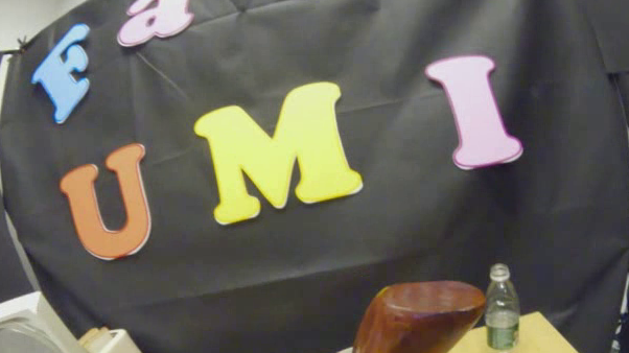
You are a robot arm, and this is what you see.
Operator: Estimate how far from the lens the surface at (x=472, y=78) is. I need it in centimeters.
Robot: I'd say 72.0 centimeters.
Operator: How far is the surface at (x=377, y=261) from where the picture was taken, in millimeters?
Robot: I'd estimate 739 millimeters.
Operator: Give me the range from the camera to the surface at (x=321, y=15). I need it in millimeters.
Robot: Close to 785 millimeters.
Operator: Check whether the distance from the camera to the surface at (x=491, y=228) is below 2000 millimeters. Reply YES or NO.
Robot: YES
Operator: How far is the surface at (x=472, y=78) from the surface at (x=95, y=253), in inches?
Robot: About 44.2 inches.
